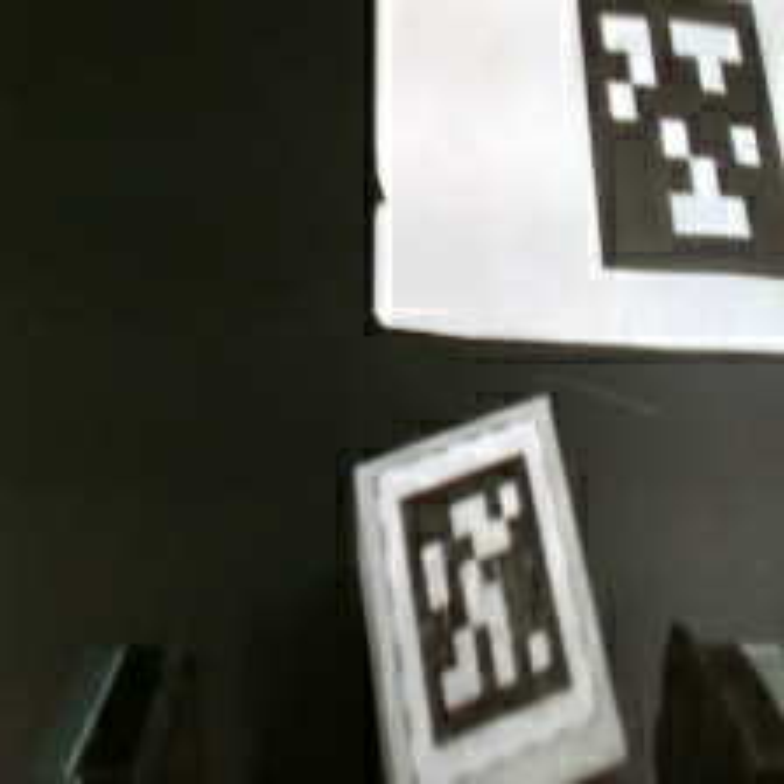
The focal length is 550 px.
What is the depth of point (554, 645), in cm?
7.7
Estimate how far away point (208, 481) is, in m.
0.110
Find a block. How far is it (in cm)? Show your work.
Position in the image: (488, 656)
Opposite edges: (370, 630), (586, 584)
Size in pixels = √((586 - 370)² + (630 - 584)²) = 221 px
Physical size ≈ 3.1 cm
Depth = focal length · physical size / size in pixels = 550 · 3.1 / 221 = 7.7 cm
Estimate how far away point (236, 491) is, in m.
0.110
